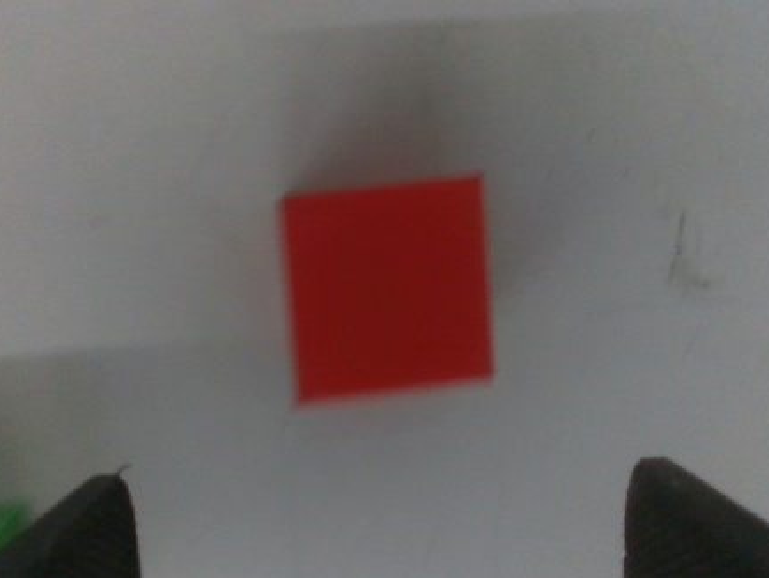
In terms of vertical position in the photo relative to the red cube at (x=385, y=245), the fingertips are further down.
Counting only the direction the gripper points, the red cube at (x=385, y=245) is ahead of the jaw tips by 4 inches.
